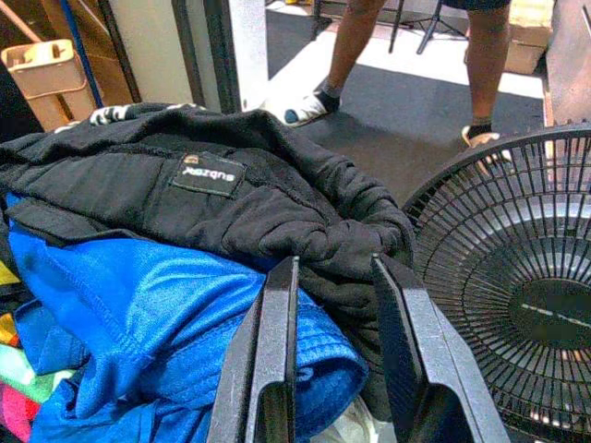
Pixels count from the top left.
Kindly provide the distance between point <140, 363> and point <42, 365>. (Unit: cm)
around 9.8 cm
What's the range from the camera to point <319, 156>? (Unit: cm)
around 21.5 cm
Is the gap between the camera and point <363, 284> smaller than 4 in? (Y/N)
N
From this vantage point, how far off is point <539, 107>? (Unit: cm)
around 126.4 cm
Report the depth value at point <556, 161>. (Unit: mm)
around 286 mm
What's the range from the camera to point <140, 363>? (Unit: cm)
around 14.2 cm
